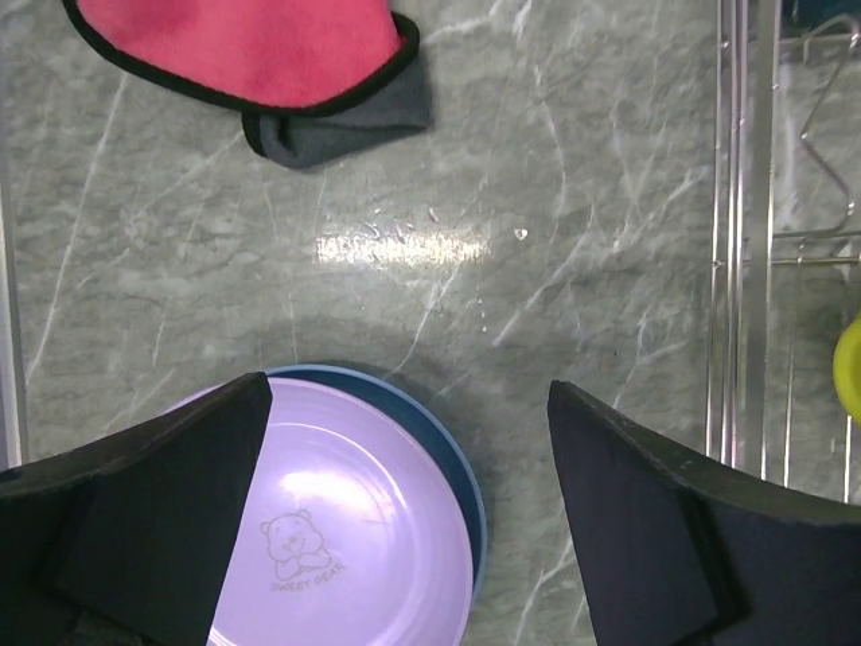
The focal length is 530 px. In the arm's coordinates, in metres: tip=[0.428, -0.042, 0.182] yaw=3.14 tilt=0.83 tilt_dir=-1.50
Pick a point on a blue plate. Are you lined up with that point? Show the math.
Blue plate: pixel (378, 393)
Going straight down, the gripper lands at: (444, 340)
Gap right in the picture: about -0.035 m
Gap up in the picture: about -0.028 m
Picture right, in the arm's axes = (cos(yaw), sin(yaw)) = (cos(3.14), sin(3.14)) = (-1.000, 0.002)
Picture up, in the arm's axes = (-sin(yaw), cos(yaw)) = (-0.002, -1.000)
Move = gap right * picture right + gap up * picture up = -0.035 * (-1.000, 0.002) + (-0.028) * (-0.002, -1.000) = (0.035, 0.028) m
Goal = tip + move = (0.428, -0.042) + (0.035, 0.028) = (0.463, -0.014) m
Length of the move = sqrt(0.035^2 + 0.028^2) = 0.045 m
Lined up (within 0.02 m)? 0.045 >= 0.02, so no
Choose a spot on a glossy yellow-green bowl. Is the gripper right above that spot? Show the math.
Glossy yellow-green bowl: pixel (848, 353)
Going straight down, the gripper lands at: (444, 340)
Gap right in the picture: about 0.207 m
Gap up in the picture: about -0.001 m
Picture right, in the arm's axes = (cos(yaw), sin(yaw)) = (cos(3.14), sin(3.14)) = (-1.000, 0.002)
Picture up, in the arm's axes = (-sin(yaw), cos(yaw)) = (-0.002, -1.000)
Move = gap right * picture right + gap up * picture up = 0.207 * (-1.000, 0.002) + (-0.001) * (-0.002, -1.000) = (-0.207, 0.001) m
Goal = tip + move = (0.428, -0.042) + (-0.207, 0.001) = (0.221, -0.041) m
Length of the move = sqrt((-0.207)^2 + 0.001^2) = 0.207 m
Lined up (within 0.02 m)? 0.207 >= 0.02, so no
